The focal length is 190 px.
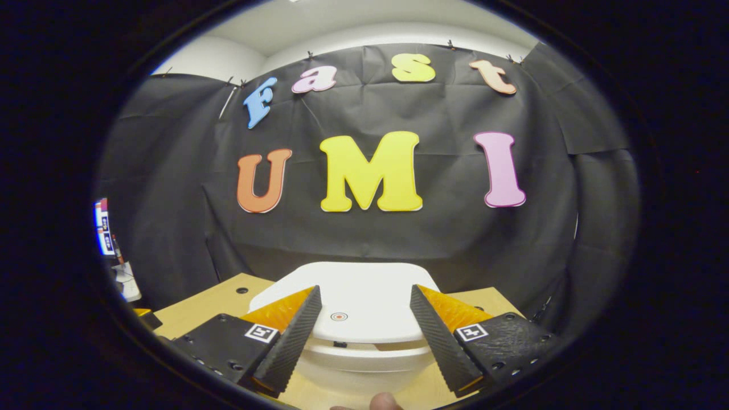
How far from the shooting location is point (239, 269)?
708mm

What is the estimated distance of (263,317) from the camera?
0.08 m

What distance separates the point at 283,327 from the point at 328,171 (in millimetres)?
586

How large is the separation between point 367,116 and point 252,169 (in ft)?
1.83

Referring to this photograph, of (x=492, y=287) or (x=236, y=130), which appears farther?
(x=236, y=130)

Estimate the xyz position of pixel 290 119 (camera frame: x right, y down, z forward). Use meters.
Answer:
(-0.337, -0.449, 0.634)

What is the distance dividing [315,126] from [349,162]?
0.775ft

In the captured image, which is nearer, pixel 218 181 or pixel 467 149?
pixel 467 149

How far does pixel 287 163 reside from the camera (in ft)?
2.10

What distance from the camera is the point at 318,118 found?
60.6 centimetres

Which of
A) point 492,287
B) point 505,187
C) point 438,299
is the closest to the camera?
point 438,299

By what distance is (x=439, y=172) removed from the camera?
0.54 m

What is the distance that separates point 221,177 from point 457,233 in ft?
3.57

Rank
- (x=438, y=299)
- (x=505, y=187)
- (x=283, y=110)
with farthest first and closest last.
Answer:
(x=283, y=110) → (x=505, y=187) → (x=438, y=299)

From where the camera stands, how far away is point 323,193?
0.62 m

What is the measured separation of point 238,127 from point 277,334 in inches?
42.95

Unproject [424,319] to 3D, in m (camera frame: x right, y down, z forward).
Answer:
(0.041, 0.090, 0.107)

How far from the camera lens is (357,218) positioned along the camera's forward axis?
1.990 feet

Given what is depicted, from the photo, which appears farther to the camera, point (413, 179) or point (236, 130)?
point (236, 130)

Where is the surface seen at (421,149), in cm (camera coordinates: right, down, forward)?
(17.5, -23.0, 54.2)

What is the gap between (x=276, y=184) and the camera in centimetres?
65.0

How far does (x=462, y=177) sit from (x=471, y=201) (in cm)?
9.3

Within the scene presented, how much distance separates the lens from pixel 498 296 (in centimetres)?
46.5
